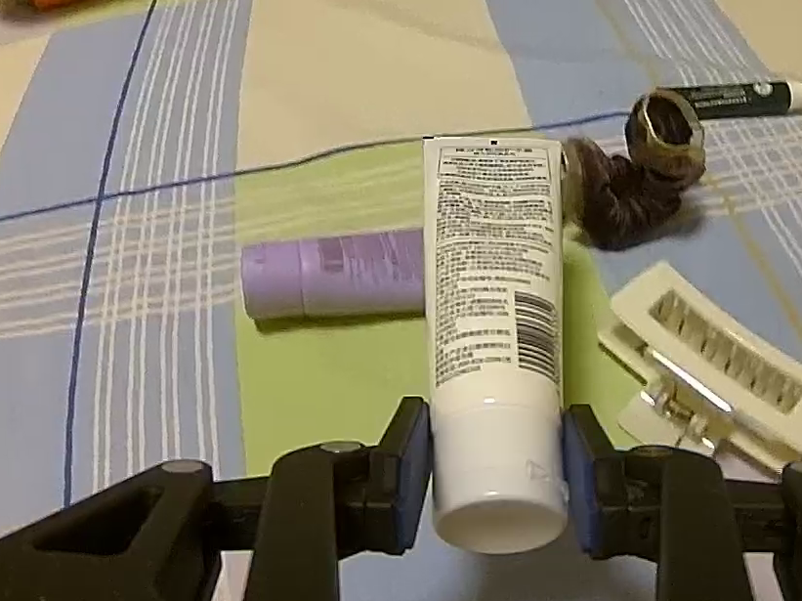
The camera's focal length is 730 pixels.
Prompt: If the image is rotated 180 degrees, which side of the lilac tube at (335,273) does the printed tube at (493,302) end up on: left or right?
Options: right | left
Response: left

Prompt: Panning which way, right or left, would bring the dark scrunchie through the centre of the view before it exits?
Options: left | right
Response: right

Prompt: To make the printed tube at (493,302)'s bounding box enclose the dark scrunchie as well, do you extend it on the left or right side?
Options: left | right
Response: right

